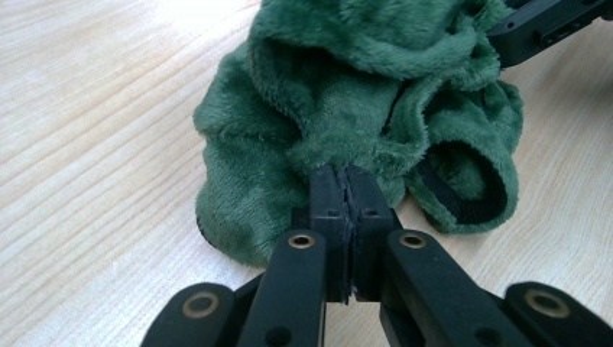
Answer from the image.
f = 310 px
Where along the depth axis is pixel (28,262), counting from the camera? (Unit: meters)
I'd estimate 0.131 meters.

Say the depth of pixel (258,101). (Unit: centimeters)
Pixel (258,101) sits about 11.3 centimeters away.

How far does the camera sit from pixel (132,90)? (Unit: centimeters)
Looks like 17.1 centimeters.

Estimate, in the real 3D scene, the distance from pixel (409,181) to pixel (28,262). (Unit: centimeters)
Around 16.9 centimeters, point to point.

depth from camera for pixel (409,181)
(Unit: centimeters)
Pixel (409,181) sits about 14.3 centimeters away.

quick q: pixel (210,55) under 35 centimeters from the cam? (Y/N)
Y

